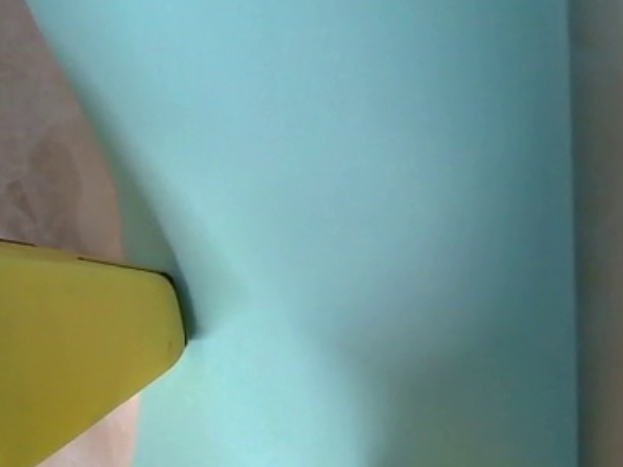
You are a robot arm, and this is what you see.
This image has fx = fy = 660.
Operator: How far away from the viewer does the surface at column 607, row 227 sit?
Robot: ~2 inches
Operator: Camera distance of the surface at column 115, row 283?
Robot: ~4 inches
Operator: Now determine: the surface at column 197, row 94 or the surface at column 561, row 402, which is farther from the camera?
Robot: the surface at column 197, row 94
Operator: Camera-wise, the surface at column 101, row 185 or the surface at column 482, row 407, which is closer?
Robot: the surface at column 482, row 407
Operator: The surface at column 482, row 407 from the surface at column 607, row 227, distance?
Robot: ~1 inch
